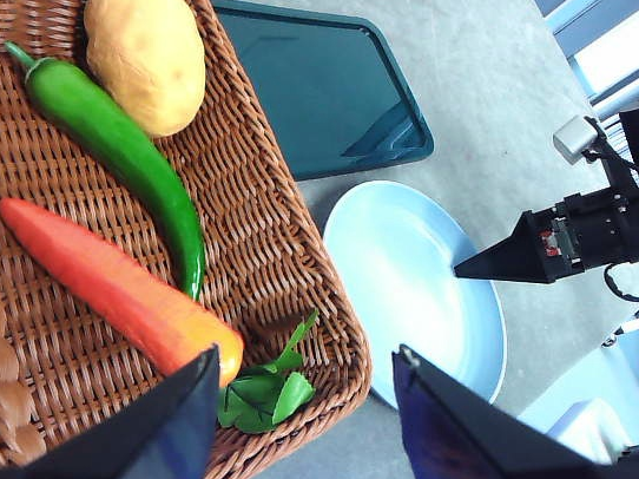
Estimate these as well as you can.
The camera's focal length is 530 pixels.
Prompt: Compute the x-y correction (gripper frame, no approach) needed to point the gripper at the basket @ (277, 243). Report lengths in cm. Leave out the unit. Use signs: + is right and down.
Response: (-2.0, 3.7)

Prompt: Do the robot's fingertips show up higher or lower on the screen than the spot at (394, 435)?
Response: Higher.

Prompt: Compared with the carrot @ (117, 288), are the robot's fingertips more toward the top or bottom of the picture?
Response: Bottom.

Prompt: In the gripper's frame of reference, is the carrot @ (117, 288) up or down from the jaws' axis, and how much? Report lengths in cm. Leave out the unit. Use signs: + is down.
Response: 3.5

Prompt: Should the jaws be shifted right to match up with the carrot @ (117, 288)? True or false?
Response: False.

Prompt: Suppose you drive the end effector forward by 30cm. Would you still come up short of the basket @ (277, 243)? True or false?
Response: False.

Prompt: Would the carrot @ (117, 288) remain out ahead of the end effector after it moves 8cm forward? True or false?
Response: True.

